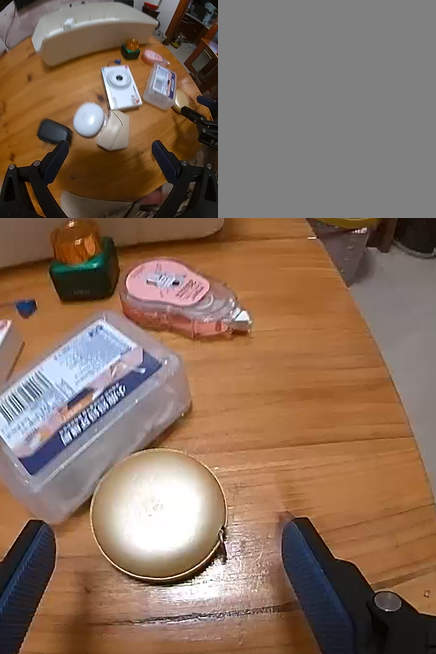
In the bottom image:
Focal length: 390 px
Checking the round gold tin at (158, 514) against the pink tape dispenser at (184, 297), the farther from the camera turns out to be the pink tape dispenser.
Relative to the camera, the bin at (340, 219) sits at a depth of 32 in.
For the round gold tin at (158, 514), the width is 2 in.
The 3D distance between the round gold tin at (158, 514) and the bin at (340, 219) comes to 38 in.
